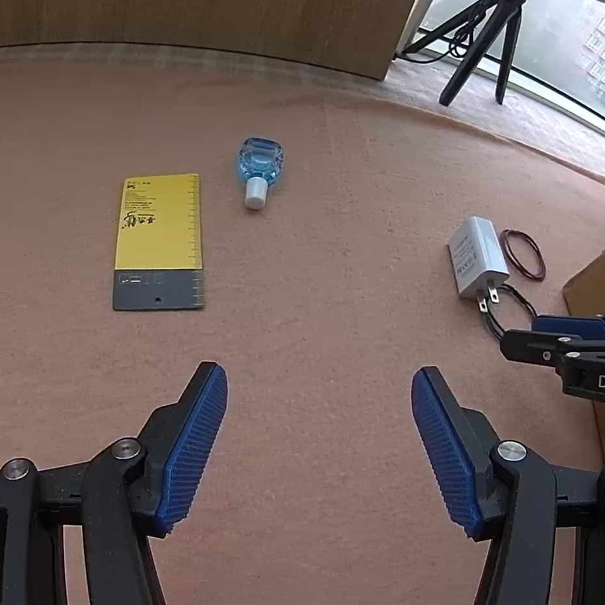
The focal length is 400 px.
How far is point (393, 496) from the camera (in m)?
0.179
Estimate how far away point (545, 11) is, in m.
0.478
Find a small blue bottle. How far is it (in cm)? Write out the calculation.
Pixel: (261, 156)
Edge pixels: (238, 171), (279, 176)
Size in pixels = sqrt((279 - 238)**2 + (176 - 171)**2) = 41 px
Real size ~ 2.8 cm
Distance from the camera = focal length * real size / size in pixels = 400 * 2.8 / 41 = 27.3 cm
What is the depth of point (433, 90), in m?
0.452
